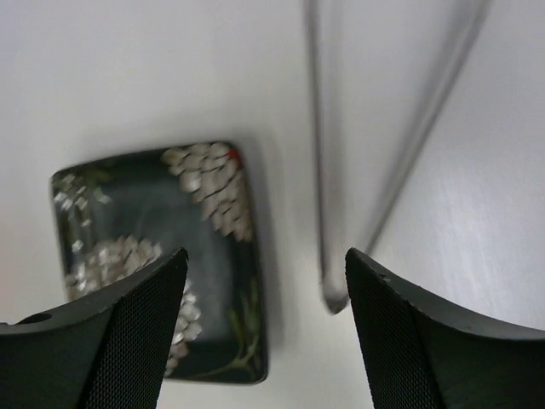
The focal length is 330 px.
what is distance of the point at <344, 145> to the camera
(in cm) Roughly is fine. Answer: 25 centimeters
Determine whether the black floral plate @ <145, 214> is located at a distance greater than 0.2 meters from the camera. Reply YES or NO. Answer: YES
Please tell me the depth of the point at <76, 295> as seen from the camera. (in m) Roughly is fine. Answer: 0.31 meters
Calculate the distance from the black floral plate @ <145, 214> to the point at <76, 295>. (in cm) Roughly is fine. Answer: 10 centimeters
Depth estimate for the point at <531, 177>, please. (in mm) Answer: 216 millimeters
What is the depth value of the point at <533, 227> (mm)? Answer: 218 millimeters
